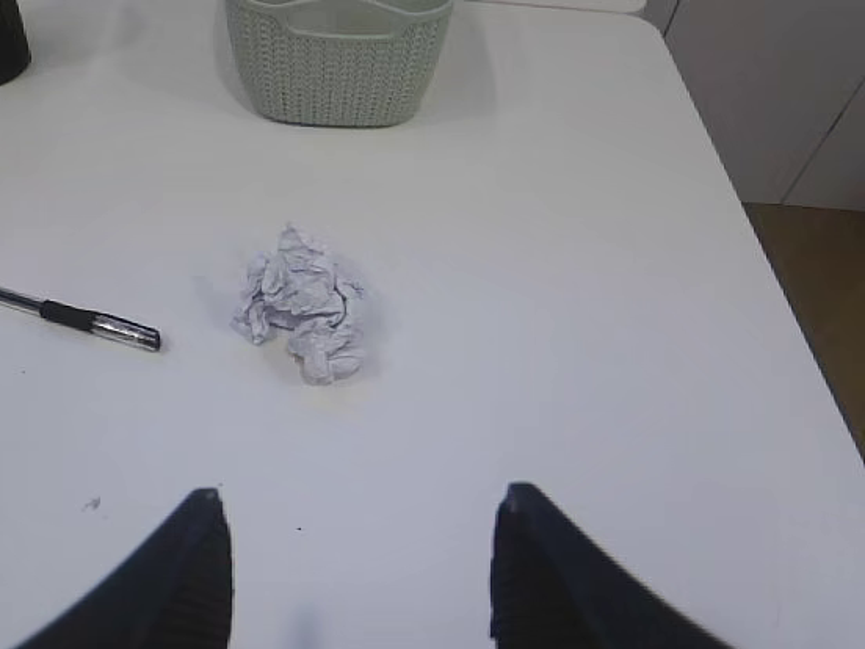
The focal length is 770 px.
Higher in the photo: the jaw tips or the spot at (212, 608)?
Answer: The jaw tips.
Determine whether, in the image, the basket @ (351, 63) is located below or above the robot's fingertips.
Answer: Above.
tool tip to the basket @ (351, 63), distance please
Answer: 43 cm.
